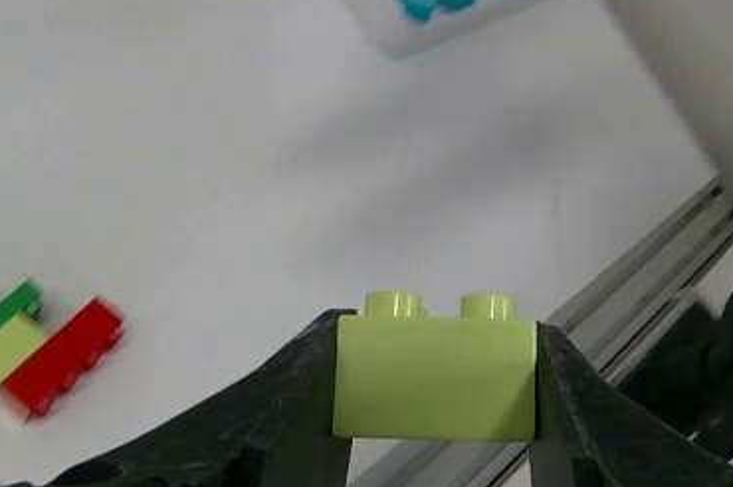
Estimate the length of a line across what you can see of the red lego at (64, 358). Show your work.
Physical size: about 6.0 cm
Edges: (19, 404), (111, 312)
Size in pixels = sqrt((111 - 19)^2 + (404 - 312)^2) = 130 px
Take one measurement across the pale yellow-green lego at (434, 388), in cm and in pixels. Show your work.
Physical size: about 2.0 cm
Edges: (433, 438), (436, 317)
Size in pixels = sqrt((436 - 433)^2 + (438 - 317)^2) = 121 px
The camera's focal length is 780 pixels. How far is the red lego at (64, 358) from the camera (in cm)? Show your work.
Distance from the camera = focal length * physical size / size in pixels = 780 * 6.0 / 130 = 36.0 cm
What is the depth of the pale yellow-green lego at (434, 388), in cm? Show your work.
Distance from the camera = focal length * physical size / size in pixels = 780 * 2.0 / 121 = 12.9 cm
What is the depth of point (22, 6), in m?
0.465
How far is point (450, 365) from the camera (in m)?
0.128
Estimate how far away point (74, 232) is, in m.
0.435
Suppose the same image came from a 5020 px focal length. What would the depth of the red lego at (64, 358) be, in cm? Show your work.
Distance from the camera = focal length * physical size / size in pixels = 5020 * 6.0 / 130 = 231.7 cm
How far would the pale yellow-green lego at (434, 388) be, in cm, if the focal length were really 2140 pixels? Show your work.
Distance from the camera = focal length * physical size / size in pixels = 2140 * 2.0 / 121 = 35.4 cm
